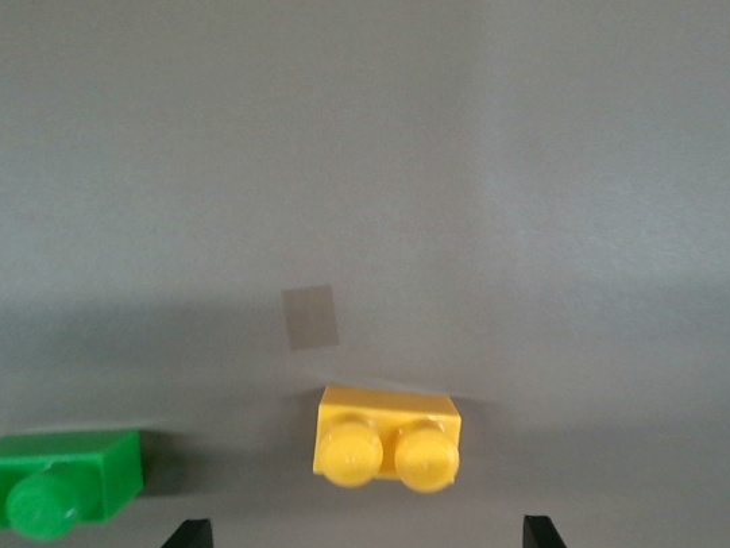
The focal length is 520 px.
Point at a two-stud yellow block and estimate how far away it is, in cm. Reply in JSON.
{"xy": [374, 435], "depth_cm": 21.8}
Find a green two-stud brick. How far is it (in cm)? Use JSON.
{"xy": [41, 485], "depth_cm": 20.0}
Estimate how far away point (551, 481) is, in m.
0.274
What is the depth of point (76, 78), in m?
0.235
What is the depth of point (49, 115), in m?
0.235
